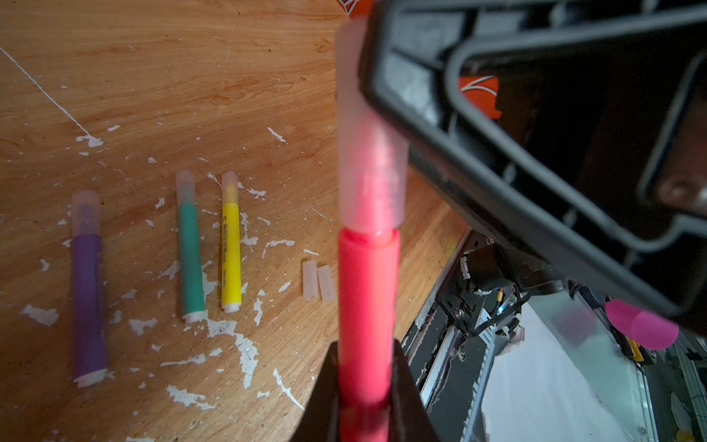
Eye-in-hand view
<question>Find the depth of the purple pen seen at [88, 298].
1: 6.9 in
2: 3.6 in</question>
<answer>1</answer>
<question>Find the distance between point [236, 259] and the camera.
1: 1.2 in
2: 9.3 in
3: 2.4 in
4: 4.7 in</question>
<answer>2</answer>
<question>Measure point [164, 79] to point [244, 23], straight line.
1: 7.1 in
2: 4.8 in
3: 10.4 in</question>
<answer>1</answer>
<question>Is point [149, 198] or is point [164, 79] the farther one from the camera?
1: point [149, 198]
2: point [164, 79]</question>
<answer>2</answer>
<question>Now determine: point [465, 425] or point [244, 23], which is farther from the camera?
1: point [465, 425]
2: point [244, 23]</question>
<answer>2</answer>
<question>Can you tell how far point [188, 70] is from the camera?
1: 25.6 in
2: 12.1 in</question>
<answer>2</answer>
<question>What's the z-distance of point [136, 284] from the camera?
1: 7.9 in
2: 3.9 in</question>
<answer>1</answer>
<question>How far is the purple pen seen at [88, 298] away from point [149, 198]?
1: 3.4 in
2: 5.3 in</question>
<answer>1</answer>
